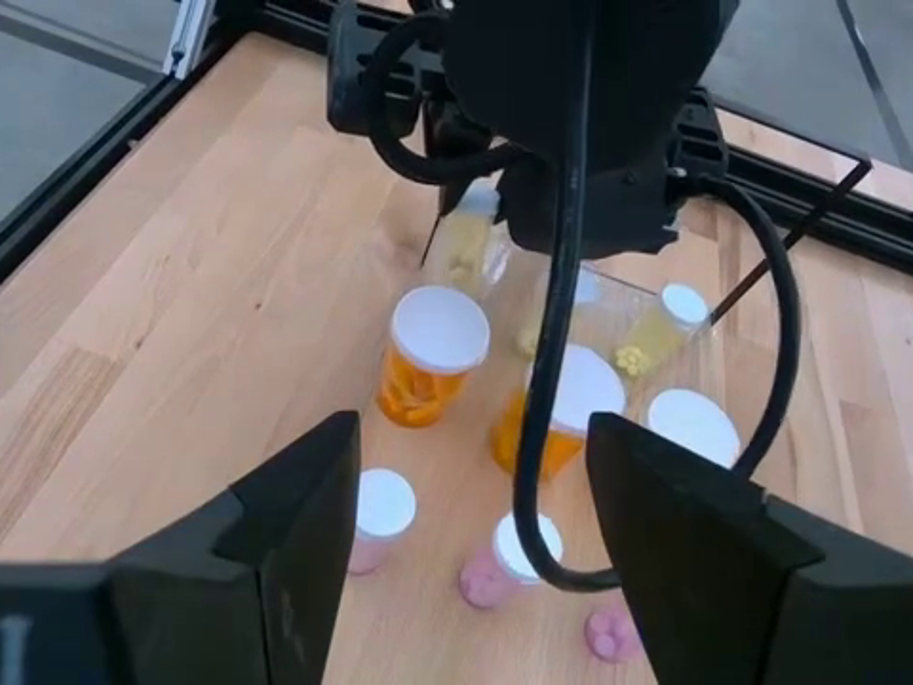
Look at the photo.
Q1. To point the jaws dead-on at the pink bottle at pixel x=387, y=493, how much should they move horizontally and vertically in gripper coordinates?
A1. 2.0 centimeters left, then 8.0 centimeters down

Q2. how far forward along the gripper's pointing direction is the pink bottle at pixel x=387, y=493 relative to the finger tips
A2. About 10.3 centimeters

